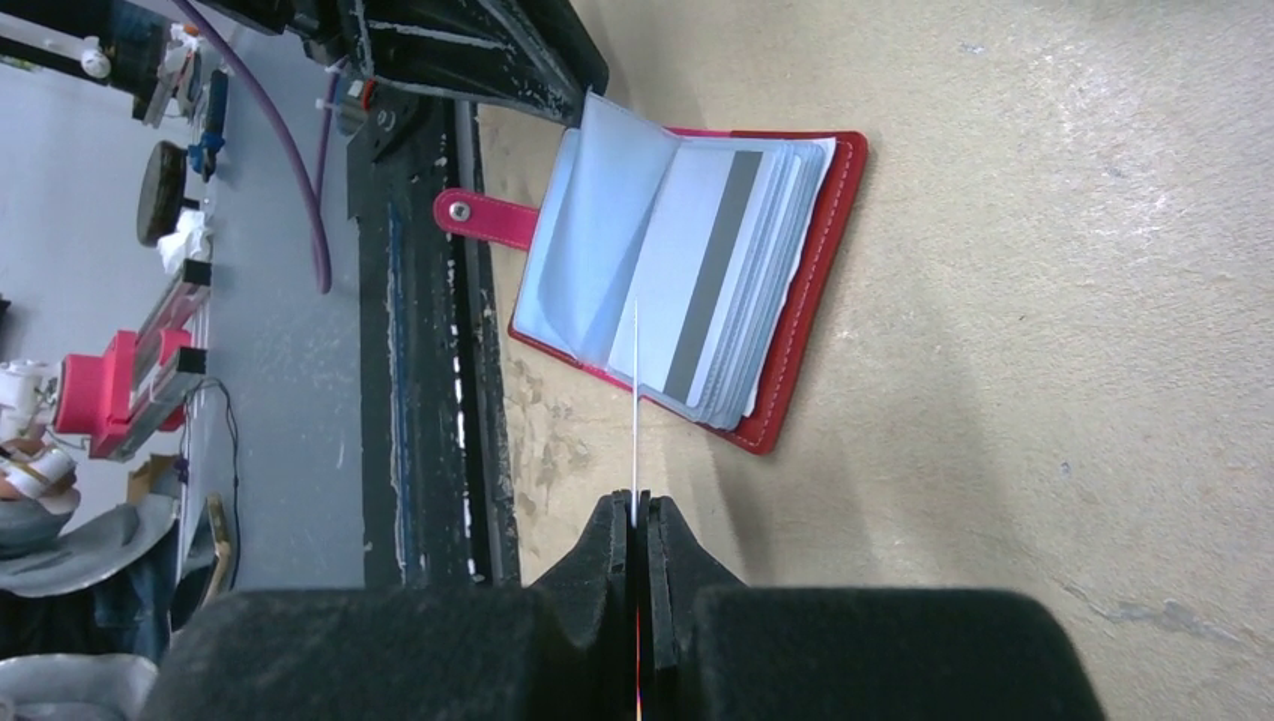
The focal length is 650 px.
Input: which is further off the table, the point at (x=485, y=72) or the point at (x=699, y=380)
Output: The point at (x=485, y=72)
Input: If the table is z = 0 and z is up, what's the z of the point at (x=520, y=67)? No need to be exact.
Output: 5 cm
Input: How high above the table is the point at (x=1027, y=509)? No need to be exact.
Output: 0 cm
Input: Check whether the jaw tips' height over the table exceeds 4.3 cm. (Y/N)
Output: Y
